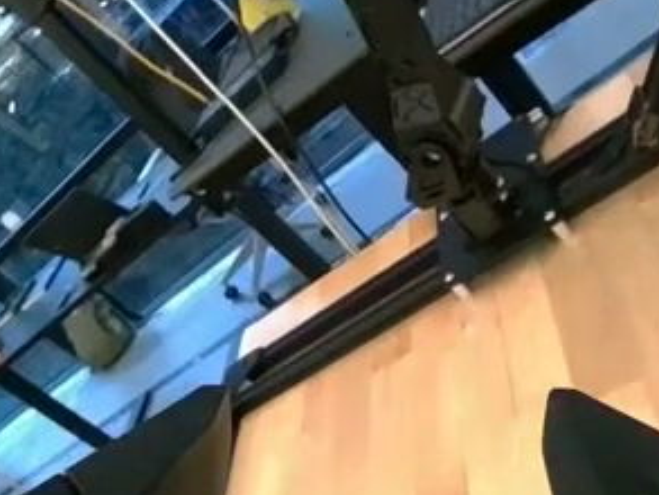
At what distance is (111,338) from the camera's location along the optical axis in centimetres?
404.8

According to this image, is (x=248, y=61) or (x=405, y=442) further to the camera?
(x=248, y=61)

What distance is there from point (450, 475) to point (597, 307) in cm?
17.1

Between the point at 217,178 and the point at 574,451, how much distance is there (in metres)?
1.165

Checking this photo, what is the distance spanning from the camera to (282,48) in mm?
1277

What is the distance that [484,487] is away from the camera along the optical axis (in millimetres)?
512

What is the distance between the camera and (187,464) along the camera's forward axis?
3.17 inches

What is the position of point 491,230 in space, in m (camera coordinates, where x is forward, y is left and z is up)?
(0.676, -0.149, 0.015)

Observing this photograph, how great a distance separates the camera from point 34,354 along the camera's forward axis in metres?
4.316

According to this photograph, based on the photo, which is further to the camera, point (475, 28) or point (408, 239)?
point (475, 28)

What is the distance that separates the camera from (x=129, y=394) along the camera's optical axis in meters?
3.617

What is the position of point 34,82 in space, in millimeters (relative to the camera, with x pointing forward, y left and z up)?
(3403, 1371, 766)

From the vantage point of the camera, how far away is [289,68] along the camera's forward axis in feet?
3.992

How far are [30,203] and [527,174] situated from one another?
11.559 feet

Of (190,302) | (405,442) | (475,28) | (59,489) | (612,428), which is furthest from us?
(190,302)

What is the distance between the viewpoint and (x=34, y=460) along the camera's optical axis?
3.878 metres

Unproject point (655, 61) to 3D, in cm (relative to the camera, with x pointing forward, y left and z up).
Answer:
(58.9, -25.9, 14.7)

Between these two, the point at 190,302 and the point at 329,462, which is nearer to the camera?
the point at 329,462

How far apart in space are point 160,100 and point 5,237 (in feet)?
9.648

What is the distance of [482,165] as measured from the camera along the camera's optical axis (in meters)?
0.663

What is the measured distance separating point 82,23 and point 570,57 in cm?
179.3

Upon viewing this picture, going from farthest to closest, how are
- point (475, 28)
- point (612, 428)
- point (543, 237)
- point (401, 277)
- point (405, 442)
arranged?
point (475, 28)
point (401, 277)
point (543, 237)
point (405, 442)
point (612, 428)

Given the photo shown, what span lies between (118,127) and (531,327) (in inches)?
126.63
